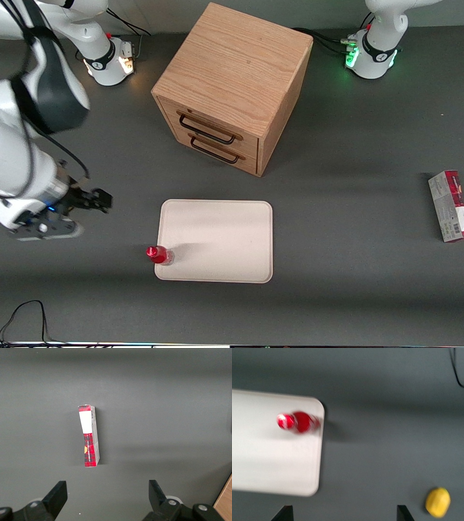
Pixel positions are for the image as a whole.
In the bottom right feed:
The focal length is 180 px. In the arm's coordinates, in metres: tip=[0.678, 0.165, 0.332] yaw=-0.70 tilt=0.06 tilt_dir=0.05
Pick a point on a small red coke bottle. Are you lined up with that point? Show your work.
Small red coke bottle: at (296, 422)
Where the gripper would land: (346, 456)
Gap right in the image ≈ -0.091 m
Gap up in the image ≈ 0.088 m
Image right, in the arm's axes = (cos(yaw), sin(yaw)) = (cos(-0.70), sin(-0.70)) = (0.765, -0.644)
Image up, in the arm's axes = (-sin(yaw), cos(yaw)) = (0.644, 0.765)
Move = gap right × image right + gap up × image up = -0.091 × (0.765, -0.644) + 0.088 × (0.644, 0.765) = (-0.013, 0.126) m
New position = tip + move = (0.678, 0.165) + (-0.013, 0.126) = (0.665, 0.291) m
Distance to move = √((-0.013)² + 0.126²) = 0.127 m
Lined up (within 0.02 m)? 0.127 ≥ 0.02, so no
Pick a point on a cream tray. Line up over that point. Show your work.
Cream tray: at (247, 453)
Where the gripper would land: (346, 456)
Gap right in the image ≈ -0.275 m
Gap up in the image ≈ 0.016 m
Image right, in the arm's axes = (cos(yaw), sin(yaw)) = (cos(-0.70), sin(-0.70)) = (0.765, -0.644)
Image up, in the arm's axes = (-sin(yaw), cos(yaw)) = (0.644, 0.765)
Move = gap right × image right + gap up × image up = -0.275 × (0.765, -0.644) + 0.016 × (0.644, 0.765) = (-0.200, 0.189) m
New position = tip + move = (0.678, 0.165) + (-0.200, 0.189) = (0.478, 0.354) m
Distance to move = √((-0.200)² + 0.189²) = 0.275 m
Lined up already (within 0.02 m)? 0.275 ≥ 0.02, so no
